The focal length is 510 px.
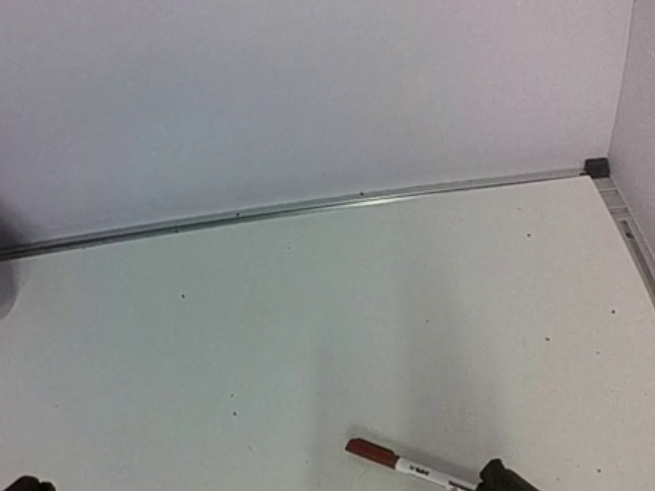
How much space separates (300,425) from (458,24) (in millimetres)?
395

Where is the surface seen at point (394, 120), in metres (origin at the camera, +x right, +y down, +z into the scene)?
(0.074, -0.134, 0.534)

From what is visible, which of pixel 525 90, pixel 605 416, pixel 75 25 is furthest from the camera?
pixel 525 90

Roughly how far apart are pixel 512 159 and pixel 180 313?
1.355 ft

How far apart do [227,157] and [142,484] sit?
363mm

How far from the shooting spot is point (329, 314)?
0.476m

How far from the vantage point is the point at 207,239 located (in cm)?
57.8

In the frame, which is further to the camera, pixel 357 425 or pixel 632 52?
pixel 632 52

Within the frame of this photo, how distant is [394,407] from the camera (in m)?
0.400

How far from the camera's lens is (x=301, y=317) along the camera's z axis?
18.81 inches

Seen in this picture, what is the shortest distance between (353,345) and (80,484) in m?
0.281

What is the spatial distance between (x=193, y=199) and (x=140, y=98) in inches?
6.06

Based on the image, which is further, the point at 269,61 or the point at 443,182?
the point at 443,182

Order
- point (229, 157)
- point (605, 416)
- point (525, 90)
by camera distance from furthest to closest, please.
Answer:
point (229, 157) > point (525, 90) > point (605, 416)

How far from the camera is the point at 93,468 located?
395mm

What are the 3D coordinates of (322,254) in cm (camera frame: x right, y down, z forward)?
(-0.5, 0.9, 52.9)

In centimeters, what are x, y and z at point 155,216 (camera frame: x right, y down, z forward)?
(-22.3, -3.9, 63.4)

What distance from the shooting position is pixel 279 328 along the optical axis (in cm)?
47.5

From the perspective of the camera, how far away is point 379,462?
365 mm

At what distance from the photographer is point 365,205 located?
57.0 cm

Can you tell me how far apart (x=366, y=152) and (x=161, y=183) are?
250mm

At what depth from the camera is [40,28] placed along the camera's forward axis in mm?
435

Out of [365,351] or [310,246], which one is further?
[310,246]
